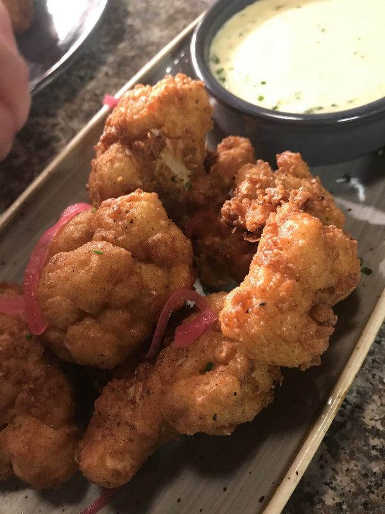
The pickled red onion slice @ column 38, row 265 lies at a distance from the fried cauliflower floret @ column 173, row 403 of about 6 centimetres.
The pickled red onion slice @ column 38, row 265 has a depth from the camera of 21 centimetres.
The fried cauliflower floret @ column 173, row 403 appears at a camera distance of 19 centimetres.
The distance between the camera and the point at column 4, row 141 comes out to 27 centimetres.
